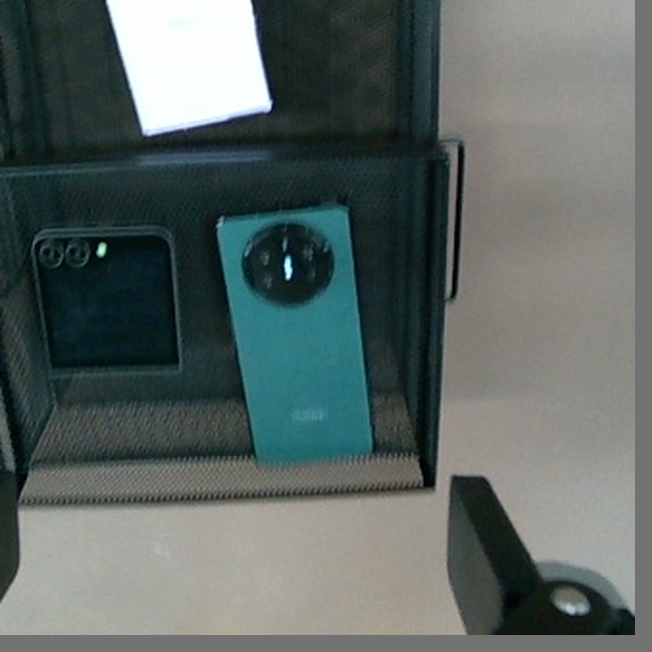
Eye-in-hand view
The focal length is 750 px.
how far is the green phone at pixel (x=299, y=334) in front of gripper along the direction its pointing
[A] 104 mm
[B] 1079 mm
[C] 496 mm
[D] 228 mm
[D] 228 mm
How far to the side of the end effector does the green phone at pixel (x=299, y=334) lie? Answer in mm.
right by 18 mm
